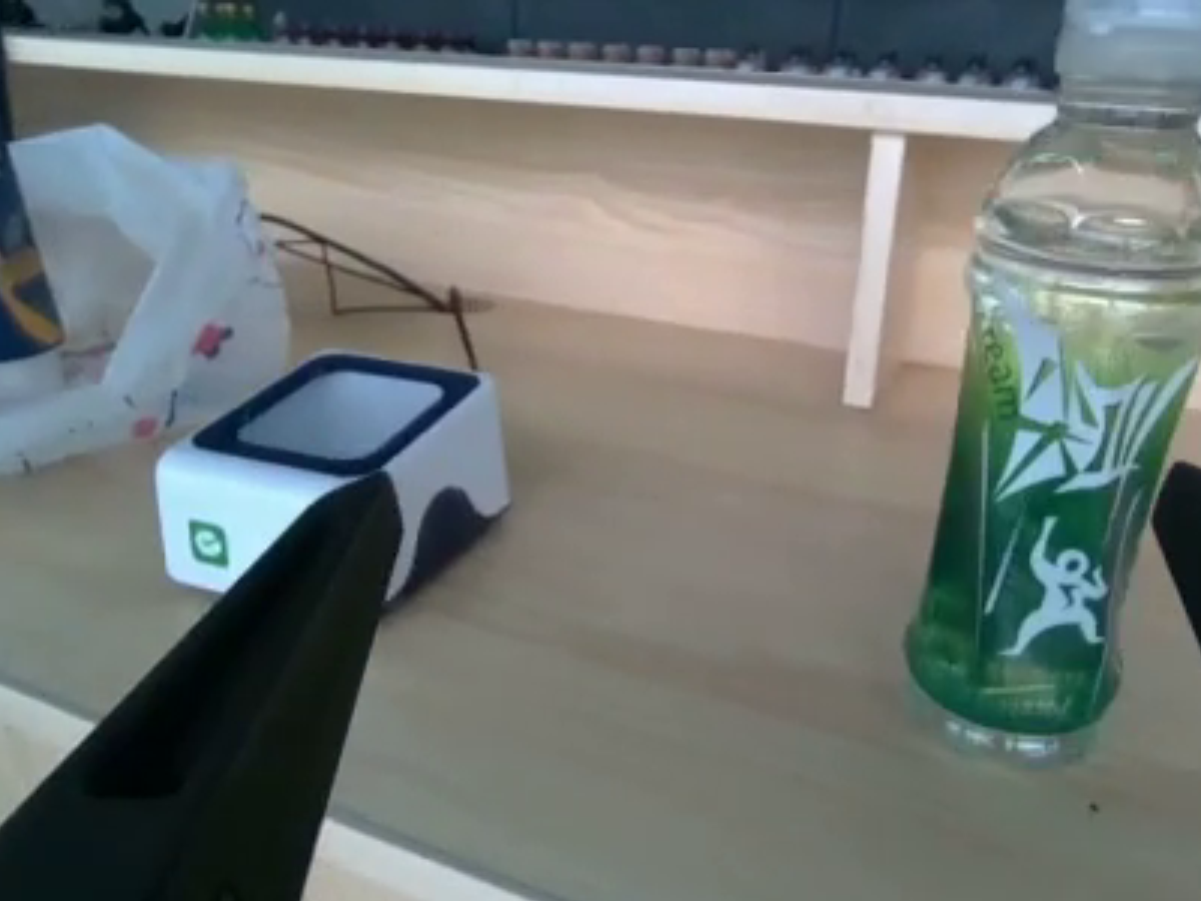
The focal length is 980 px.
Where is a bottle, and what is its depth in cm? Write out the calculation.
Pixel: (1073, 421)
Endpoints: (968, 351), (1193, 387)
Apparent span = sqrt((1193 - 968)^2 + (387 - 351)^2) = 228 px
Physical span ≈ 5.7 cm
Depth = focal length * physical span / apparent span = 980 * 5.7 / 228 = 24.5 cm
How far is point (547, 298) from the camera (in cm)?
76.2
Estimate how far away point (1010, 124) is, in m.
0.497
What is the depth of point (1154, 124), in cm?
21.8
